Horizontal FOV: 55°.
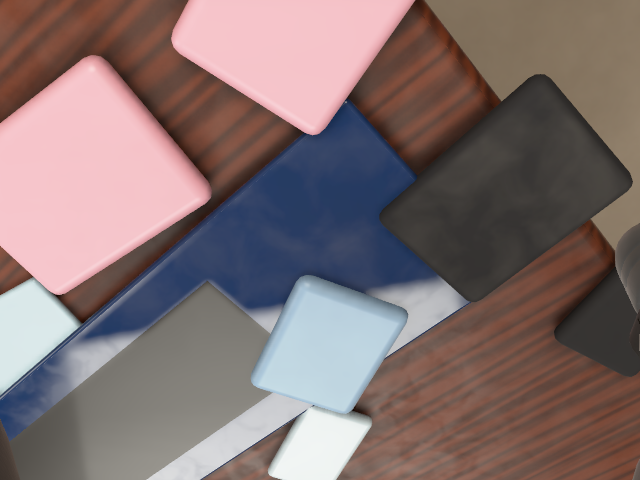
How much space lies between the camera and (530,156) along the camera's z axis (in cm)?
46.8

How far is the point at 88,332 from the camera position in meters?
0.564

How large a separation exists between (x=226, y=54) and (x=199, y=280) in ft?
0.663

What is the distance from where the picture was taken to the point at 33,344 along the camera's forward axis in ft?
1.893

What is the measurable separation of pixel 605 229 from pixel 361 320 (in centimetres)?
103.3

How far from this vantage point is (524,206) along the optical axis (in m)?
0.490

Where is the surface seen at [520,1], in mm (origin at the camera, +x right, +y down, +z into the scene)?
(372, -443, 1131)

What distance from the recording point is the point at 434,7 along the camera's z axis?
1.135 meters

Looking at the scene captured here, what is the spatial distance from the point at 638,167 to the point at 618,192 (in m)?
0.934

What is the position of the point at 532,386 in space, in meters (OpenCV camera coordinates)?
(0.215, 0.148, 0.617)

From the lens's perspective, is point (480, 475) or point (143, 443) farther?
point (480, 475)

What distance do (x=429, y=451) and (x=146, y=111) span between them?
18.13 inches

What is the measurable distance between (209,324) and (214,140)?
17.5cm

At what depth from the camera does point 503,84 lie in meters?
1.208

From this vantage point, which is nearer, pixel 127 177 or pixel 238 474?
pixel 127 177

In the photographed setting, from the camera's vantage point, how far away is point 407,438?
2.146 ft

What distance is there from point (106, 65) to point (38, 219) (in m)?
0.142

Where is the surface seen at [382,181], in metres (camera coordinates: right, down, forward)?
(0.050, -0.047, 0.488)

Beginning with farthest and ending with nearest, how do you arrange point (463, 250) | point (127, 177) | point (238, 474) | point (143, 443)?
point (238, 474)
point (143, 443)
point (463, 250)
point (127, 177)

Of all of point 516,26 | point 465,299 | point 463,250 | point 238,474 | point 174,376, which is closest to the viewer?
point 463,250

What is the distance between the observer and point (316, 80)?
1.432ft

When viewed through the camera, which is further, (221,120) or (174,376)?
(174,376)

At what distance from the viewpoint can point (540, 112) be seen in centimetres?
45.1
